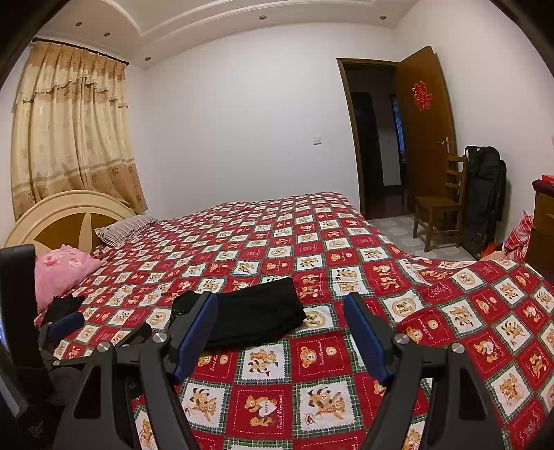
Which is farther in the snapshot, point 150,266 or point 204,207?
point 204,207

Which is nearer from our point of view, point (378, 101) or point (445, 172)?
point (445, 172)

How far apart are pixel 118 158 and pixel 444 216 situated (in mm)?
3302

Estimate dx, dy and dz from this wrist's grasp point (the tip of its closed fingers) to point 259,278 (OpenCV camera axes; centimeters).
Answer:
(-5.4, 7.0, 43.9)

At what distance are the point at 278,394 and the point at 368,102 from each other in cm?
429.0

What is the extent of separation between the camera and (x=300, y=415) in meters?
0.207

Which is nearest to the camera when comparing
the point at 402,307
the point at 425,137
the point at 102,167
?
the point at 402,307

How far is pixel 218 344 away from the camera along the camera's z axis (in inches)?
13.76

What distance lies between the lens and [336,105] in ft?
6.601

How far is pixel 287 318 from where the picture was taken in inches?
15.47

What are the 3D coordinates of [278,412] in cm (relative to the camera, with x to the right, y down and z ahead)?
(-0.1, 23.5, 21.7)

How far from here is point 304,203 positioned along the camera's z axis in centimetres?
125.0

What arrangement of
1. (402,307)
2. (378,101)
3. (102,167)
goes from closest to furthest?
(402,307), (102,167), (378,101)

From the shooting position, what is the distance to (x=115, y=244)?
120.2cm

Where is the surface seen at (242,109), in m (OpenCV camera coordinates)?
(-0.401, -1.425, 2.007)

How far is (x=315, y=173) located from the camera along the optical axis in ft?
7.541

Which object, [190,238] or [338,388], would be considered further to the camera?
[190,238]

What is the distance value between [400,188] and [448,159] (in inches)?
94.41

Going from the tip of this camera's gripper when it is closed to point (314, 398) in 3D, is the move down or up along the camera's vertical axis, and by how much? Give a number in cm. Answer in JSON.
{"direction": "down", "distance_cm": 18.3}

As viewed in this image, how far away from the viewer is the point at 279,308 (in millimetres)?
427

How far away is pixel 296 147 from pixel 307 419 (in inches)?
92.74

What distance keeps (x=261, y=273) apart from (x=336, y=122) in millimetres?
2178

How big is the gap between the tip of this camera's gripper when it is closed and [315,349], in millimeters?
246

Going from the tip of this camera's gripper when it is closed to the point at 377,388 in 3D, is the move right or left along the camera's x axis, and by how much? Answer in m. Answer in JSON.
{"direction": "right", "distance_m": 0.136}

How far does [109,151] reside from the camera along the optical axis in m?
1.472

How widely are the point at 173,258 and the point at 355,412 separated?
828 millimetres

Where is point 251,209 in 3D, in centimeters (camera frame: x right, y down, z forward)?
(-18.2, -19.6, 139.5)
